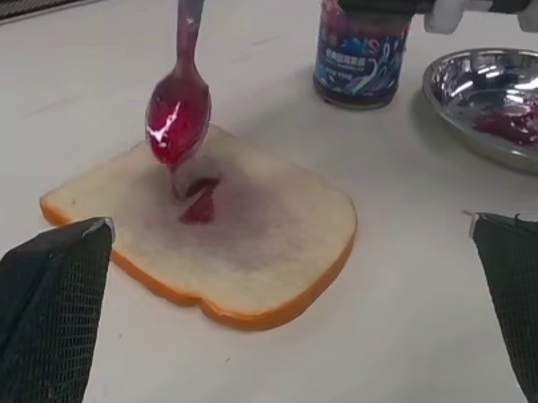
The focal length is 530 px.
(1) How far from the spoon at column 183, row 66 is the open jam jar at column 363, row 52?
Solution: 0.147 m or so.
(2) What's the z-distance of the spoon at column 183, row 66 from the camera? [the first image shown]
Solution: Close to 0.220 m.
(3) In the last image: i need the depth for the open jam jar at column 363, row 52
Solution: Looks like 0.327 m.
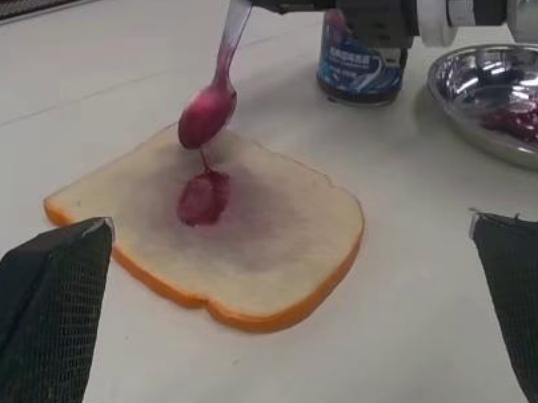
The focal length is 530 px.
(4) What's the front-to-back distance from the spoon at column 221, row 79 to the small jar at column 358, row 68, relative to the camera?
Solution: It's 0.058 m deeper.
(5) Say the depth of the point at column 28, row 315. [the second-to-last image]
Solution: Estimated at 0.065 m.
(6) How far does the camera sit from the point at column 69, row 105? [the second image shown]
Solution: Estimated at 0.335 m.
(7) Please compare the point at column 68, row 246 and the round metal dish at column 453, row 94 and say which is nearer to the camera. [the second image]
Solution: The closer one is the point at column 68, row 246.
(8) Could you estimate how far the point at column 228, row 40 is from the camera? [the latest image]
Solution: 0.274 m or so.
